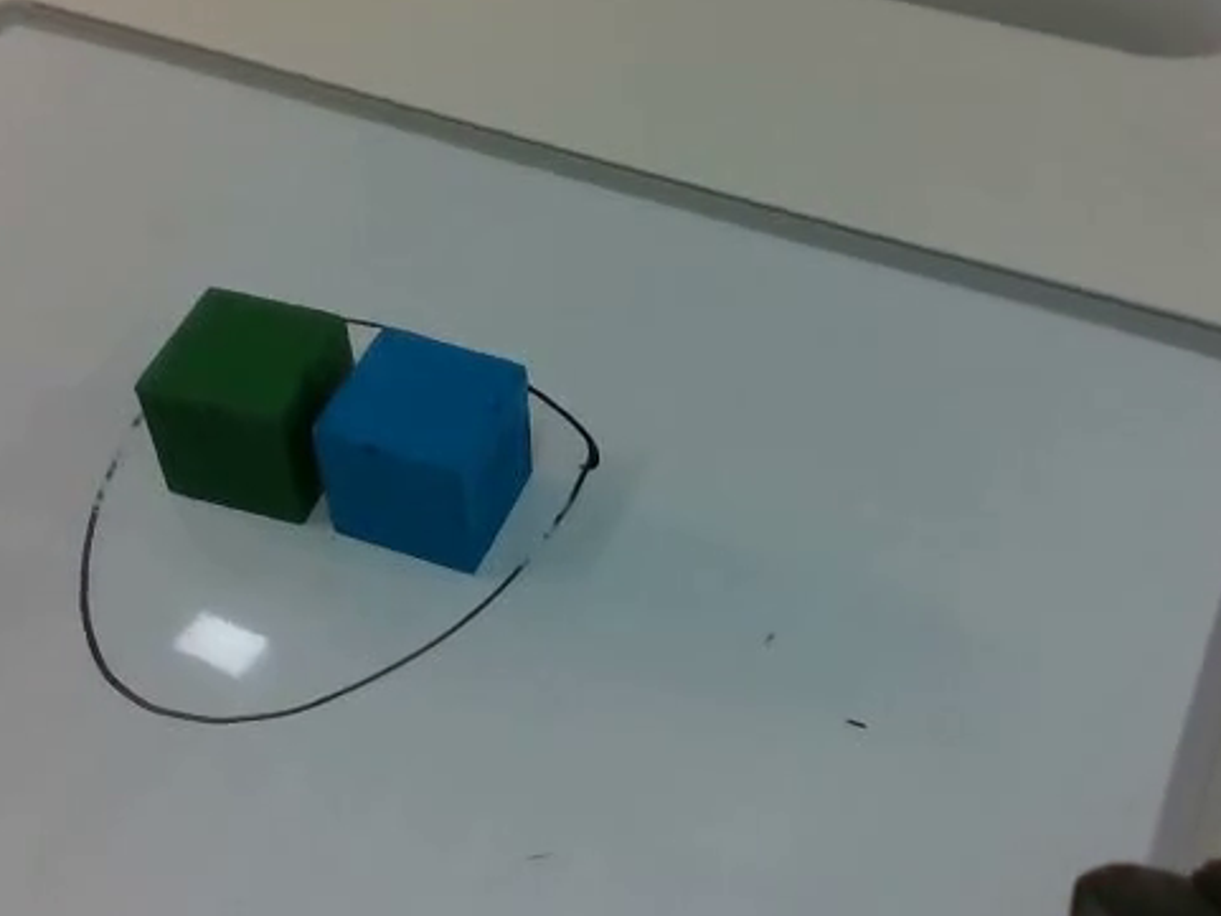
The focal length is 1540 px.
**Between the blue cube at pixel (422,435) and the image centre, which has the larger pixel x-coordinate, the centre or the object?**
the centre

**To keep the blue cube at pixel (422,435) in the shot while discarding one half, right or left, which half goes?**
right

